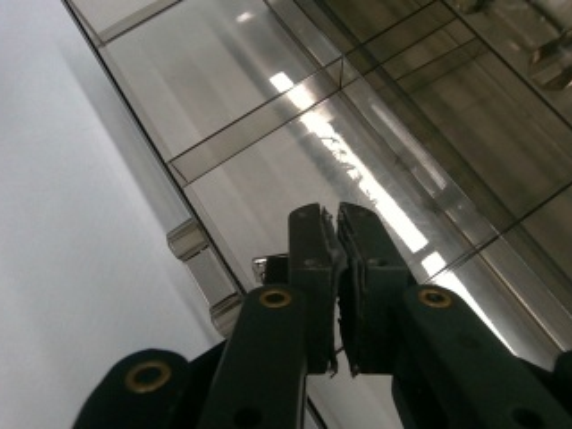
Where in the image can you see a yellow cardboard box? I can't find the yellow cardboard box in this picture.
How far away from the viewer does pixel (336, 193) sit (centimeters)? About 16.3 centimetres from the camera.
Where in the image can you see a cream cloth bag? There isn't a cream cloth bag in this view.
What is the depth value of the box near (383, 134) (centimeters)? I'd estimate 17.2 centimetres.
